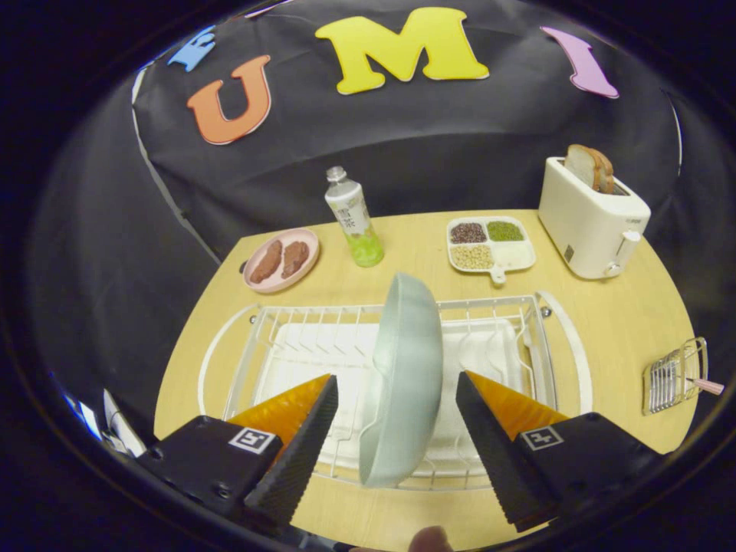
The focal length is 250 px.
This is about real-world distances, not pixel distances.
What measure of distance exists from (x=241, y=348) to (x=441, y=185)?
62.4cm

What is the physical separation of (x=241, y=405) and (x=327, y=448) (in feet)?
0.58

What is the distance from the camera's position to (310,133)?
505 mm

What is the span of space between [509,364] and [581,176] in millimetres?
389

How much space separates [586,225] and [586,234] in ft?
0.06

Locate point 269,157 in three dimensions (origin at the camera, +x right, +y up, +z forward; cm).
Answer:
(-28.2, 37.0, 56.4)

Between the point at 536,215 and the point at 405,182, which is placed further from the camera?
the point at 405,182

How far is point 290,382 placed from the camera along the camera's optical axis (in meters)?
0.33

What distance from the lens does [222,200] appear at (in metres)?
0.69

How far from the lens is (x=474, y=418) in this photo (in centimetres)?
9.5

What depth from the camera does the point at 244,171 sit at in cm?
60.0

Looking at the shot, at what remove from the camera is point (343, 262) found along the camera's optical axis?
0.51 meters

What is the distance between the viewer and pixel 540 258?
15.06 inches

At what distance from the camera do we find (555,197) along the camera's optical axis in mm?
336

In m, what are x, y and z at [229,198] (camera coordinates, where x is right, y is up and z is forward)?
(-0.463, 0.288, 0.680)

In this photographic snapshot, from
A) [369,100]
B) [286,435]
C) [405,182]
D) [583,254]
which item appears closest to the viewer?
[286,435]

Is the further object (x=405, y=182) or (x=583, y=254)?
(x=405, y=182)

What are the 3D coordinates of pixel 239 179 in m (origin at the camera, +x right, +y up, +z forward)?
(-0.401, 0.336, 0.622)

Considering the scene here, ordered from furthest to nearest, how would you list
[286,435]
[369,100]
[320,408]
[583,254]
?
[369,100]
[583,254]
[320,408]
[286,435]

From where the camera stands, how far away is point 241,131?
496 mm

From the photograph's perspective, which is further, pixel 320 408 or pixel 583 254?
pixel 583 254

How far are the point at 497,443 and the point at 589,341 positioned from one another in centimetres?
34.4

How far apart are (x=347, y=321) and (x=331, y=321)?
0.03 meters
